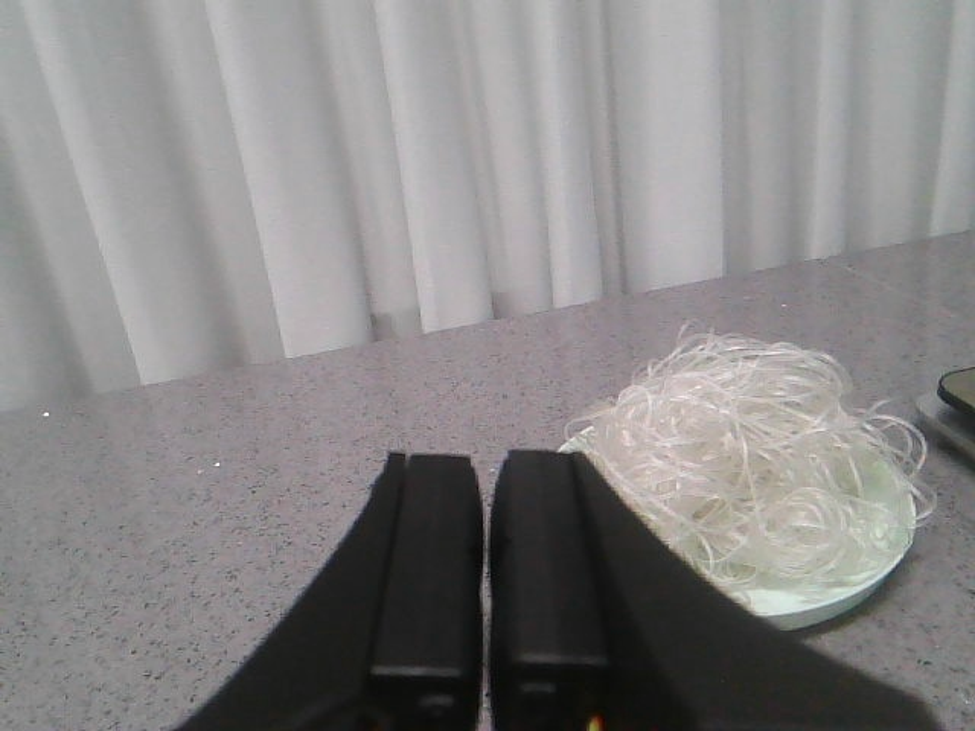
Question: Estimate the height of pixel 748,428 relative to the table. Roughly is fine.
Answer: 3 inches

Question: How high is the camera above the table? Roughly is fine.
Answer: 10 inches

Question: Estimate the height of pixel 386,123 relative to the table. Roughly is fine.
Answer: 8 inches

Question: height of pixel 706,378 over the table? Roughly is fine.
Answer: 3 inches

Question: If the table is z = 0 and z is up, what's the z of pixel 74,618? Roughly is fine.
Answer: 0 inches

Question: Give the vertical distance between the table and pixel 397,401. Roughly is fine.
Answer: 0 inches

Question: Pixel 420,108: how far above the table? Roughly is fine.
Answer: 8 inches

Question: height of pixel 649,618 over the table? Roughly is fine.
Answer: 8 inches

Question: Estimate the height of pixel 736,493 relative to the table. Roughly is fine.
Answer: 2 inches

